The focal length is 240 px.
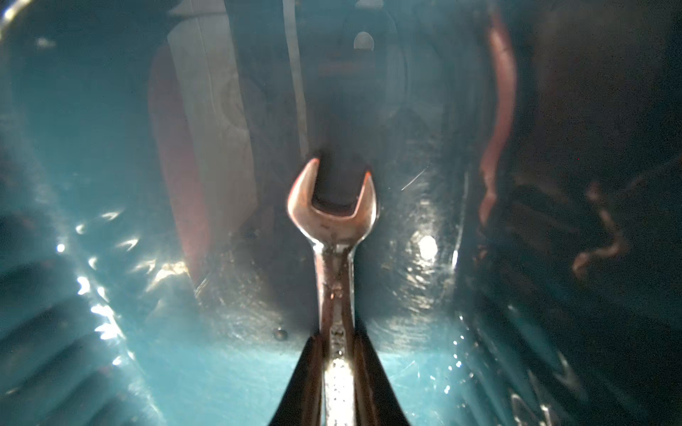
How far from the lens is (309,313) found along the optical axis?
0.289 feet

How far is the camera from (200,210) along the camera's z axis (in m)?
0.074

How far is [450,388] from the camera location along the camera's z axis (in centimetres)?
9.7

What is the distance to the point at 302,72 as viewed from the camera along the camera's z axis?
0.060m

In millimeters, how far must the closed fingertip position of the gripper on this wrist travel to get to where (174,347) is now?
66

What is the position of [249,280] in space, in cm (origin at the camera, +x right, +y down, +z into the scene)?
(-3.1, 2.3, 8.4)

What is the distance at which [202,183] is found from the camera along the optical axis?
71 mm

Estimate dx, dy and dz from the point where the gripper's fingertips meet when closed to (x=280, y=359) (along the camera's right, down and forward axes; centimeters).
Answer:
(-2.4, 0.6, 0.2)

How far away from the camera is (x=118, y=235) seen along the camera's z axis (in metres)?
0.077

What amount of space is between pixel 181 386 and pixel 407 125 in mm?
132

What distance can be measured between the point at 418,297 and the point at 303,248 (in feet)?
0.141

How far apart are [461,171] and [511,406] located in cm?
7.1

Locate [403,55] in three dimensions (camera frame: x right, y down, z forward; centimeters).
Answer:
(1.6, -3.5, 5.8)

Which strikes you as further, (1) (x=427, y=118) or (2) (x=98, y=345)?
(2) (x=98, y=345)

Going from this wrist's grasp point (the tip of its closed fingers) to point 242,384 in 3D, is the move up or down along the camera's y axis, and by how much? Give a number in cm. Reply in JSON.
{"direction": "down", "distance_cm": 1.9}

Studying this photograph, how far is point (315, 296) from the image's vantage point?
0.085 metres

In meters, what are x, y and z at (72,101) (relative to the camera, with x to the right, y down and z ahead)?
(-0.070, -0.027, 0.063)

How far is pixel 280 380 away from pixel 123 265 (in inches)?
2.86

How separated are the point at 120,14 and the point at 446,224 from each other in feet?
0.323

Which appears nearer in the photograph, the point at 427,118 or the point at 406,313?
the point at 427,118

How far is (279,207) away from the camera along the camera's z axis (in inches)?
2.90

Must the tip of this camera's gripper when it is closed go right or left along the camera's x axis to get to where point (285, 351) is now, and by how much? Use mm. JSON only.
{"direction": "left", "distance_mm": 21}

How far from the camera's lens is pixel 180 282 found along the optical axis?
8.4cm

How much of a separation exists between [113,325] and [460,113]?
0.448 ft
